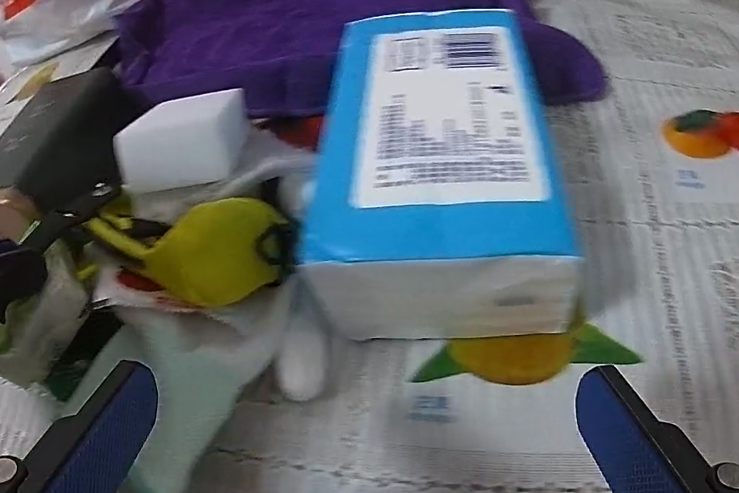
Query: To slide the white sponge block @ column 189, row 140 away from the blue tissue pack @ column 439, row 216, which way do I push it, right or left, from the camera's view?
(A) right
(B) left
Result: B
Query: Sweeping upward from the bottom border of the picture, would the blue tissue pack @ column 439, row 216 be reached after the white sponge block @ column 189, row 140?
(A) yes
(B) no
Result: B
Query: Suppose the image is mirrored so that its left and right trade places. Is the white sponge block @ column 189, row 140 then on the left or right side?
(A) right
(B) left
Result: A
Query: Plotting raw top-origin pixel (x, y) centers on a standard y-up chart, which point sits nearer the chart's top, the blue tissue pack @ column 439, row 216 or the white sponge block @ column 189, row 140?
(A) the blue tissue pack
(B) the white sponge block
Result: A
